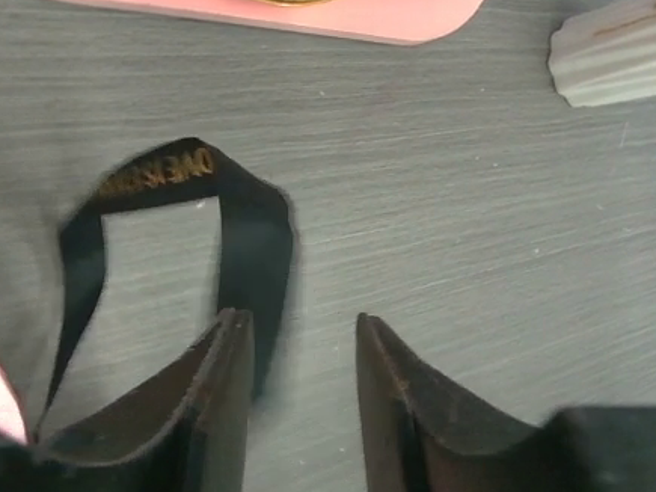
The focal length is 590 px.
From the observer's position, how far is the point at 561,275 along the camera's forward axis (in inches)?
21.85

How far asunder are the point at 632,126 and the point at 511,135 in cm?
17.0

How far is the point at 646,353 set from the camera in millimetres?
626

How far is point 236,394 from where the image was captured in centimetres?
10.8

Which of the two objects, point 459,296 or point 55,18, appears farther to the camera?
point 459,296

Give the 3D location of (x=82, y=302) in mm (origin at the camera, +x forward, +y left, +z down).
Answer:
(350, 147, 34)

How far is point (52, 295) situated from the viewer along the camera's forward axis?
0.341 meters

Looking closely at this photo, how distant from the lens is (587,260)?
572mm

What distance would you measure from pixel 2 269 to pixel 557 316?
46.1cm

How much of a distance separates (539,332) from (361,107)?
26.8 cm

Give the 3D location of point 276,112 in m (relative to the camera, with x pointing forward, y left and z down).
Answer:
(0.406, 0.035, -0.092)

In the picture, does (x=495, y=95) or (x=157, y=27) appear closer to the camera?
(x=157, y=27)

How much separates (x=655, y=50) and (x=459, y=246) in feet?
0.684

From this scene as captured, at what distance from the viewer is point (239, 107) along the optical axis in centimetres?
39.3

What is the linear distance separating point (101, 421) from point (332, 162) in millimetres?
364

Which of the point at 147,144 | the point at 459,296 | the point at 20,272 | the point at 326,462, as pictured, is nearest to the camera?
the point at 20,272

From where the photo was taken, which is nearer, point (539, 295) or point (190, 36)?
point (190, 36)

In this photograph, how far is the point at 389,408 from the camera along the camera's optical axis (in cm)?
8.7

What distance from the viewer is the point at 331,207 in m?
0.431

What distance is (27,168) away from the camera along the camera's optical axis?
0.332 m

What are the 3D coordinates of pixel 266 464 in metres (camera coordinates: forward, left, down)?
(0.415, 0.044, 0.153)

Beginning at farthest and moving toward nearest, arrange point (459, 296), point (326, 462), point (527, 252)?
1. point (527, 252)
2. point (459, 296)
3. point (326, 462)

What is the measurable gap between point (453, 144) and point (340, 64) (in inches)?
4.68
